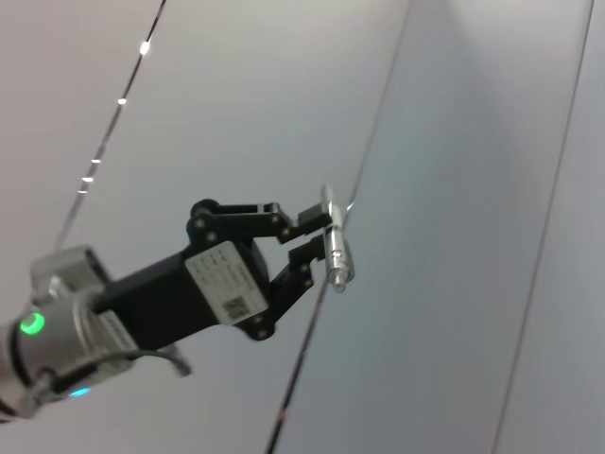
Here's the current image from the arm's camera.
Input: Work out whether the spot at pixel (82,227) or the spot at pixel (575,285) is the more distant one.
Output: The spot at pixel (82,227) is the farther one.
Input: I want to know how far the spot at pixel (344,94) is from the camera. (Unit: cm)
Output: Roughly 97.2 cm.
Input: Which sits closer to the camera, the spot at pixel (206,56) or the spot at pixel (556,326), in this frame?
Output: The spot at pixel (556,326).
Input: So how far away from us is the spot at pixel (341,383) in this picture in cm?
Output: Approximately 77.0 cm.
